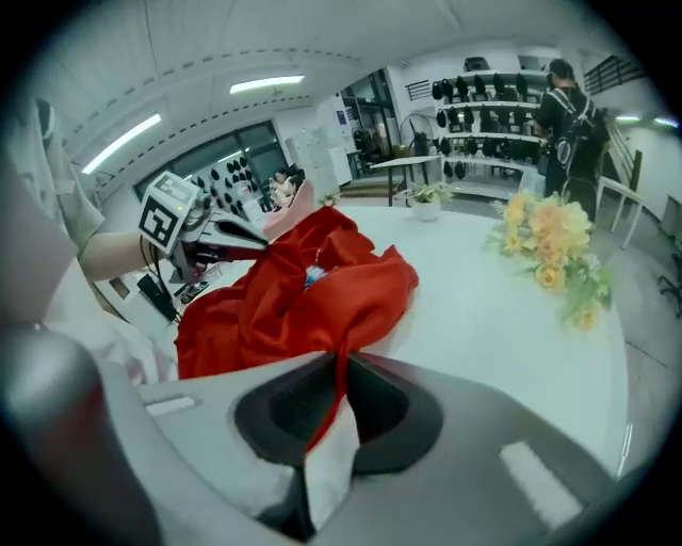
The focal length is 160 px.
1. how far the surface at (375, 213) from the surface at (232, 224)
Approx. 35.3 cm.
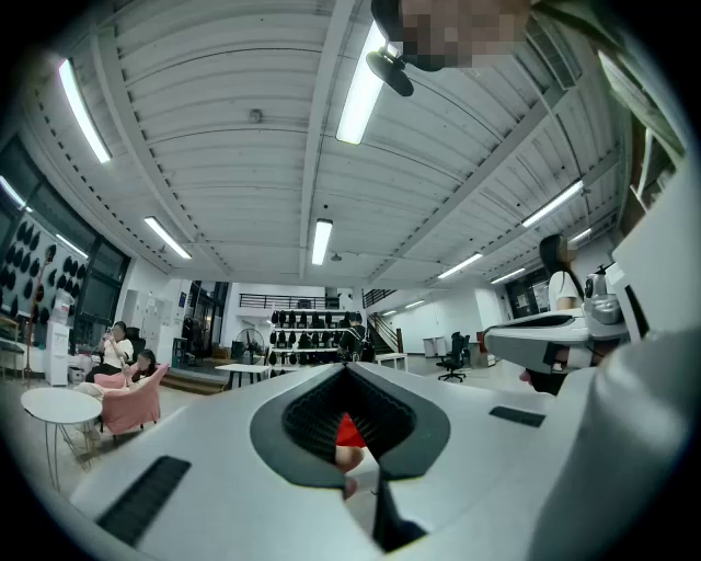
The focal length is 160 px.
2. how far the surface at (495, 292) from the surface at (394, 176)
Approx. 589.9 cm.
